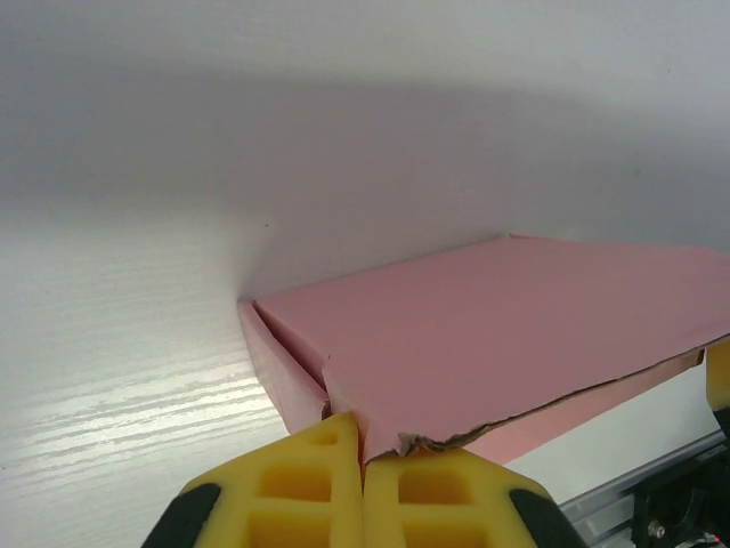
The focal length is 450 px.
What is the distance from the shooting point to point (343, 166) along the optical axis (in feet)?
0.67

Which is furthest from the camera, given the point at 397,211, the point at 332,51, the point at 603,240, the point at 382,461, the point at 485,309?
the point at 603,240

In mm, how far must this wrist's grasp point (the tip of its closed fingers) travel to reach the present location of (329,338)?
38

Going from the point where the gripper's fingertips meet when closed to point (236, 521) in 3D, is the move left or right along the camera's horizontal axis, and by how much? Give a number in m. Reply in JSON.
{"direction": "left", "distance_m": 0.018}

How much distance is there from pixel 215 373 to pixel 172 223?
2.56 inches

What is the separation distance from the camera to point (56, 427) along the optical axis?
16.5 cm

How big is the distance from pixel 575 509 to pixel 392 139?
0.979 ft

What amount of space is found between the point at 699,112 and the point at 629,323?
0.30m

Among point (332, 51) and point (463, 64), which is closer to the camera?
point (332, 51)

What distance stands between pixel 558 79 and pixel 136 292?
24.7 cm

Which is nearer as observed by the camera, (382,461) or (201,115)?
(382,461)

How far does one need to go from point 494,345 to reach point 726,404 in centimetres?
7.1

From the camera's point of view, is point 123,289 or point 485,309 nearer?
point 485,309

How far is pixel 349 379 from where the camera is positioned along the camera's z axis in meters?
0.10

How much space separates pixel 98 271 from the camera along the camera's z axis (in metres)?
0.16

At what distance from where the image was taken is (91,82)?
155 mm

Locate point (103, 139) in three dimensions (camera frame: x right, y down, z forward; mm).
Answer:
(-93, -48, 159)

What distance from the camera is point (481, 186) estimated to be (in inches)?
9.46

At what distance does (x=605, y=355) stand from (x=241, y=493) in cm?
8.1

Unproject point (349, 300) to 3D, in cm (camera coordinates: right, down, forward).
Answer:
(-0.4, 1.0, 16.3)

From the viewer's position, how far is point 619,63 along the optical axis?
27.6 cm

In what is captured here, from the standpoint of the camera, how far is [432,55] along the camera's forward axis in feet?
0.71

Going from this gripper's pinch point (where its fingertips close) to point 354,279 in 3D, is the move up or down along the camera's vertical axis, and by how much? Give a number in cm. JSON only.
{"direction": "up", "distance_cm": 3.2}

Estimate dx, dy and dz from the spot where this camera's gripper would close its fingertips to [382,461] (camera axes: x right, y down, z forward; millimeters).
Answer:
(2, -4, -22)

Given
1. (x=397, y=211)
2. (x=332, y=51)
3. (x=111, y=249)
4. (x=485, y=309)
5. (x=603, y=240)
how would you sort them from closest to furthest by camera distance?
1. (x=485, y=309)
2. (x=111, y=249)
3. (x=332, y=51)
4. (x=397, y=211)
5. (x=603, y=240)

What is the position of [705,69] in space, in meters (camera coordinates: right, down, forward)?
(0.246, -0.146, 0.316)

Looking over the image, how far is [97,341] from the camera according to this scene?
0.17m
